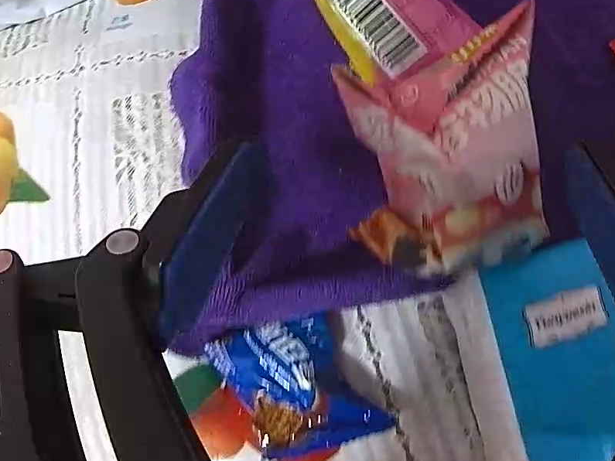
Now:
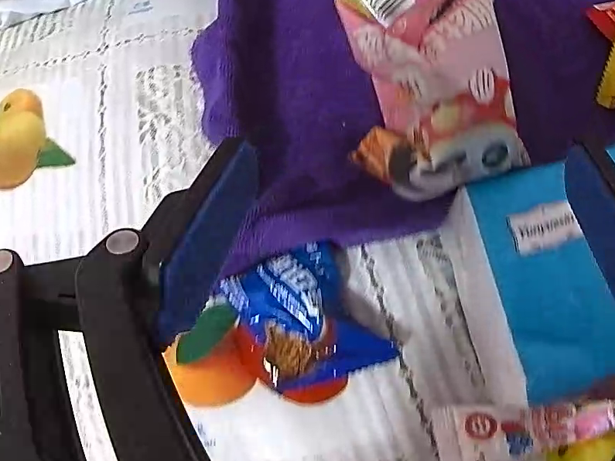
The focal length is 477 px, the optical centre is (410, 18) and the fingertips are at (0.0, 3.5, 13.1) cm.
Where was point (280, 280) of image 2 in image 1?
[269, 350]
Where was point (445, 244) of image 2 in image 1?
[449, 308]
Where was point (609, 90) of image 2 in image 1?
out of view
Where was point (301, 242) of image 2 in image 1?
[290, 314]
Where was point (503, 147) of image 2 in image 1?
[525, 239]
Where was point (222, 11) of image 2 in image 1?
[205, 38]
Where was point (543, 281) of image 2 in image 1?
[558, 373]
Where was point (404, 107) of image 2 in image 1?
[413, 195]
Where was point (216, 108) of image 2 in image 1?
[197, 153]
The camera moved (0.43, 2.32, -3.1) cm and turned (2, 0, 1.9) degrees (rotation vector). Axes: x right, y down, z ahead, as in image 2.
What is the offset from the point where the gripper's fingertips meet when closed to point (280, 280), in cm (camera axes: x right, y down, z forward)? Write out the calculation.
Same point in image 1: (269, 350)
Lens distortion: too large to triangulate
Depth by eye ≈ 16.5 cm
Right of the camera ≈ -5.2 cm
Down from the camera ≈ 10.5 cm
Offset = (right, down, depth) - fingertips = (-5.2, 10.5, 16.5) - (0.0, 3.5, 13.1) = (-5.2, 7.0, 3.4) cm
Between the fingers? no
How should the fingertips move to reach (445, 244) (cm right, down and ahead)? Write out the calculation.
Same point in image 1: (449, 308)
Lens distortion: too large to triangulate
Depth by eye ≈ 19.1 cm
Right of the camera ≈ 1.6 cm
Down from the camera ≈ 9.8 cm
Offset = (right, down, depth) - fingertips = (1.6, 9.8, 19.1) - (0.0, 3.5, 13.1) = (1.6, 6.3, 6.0) cm
Between the fingers? no
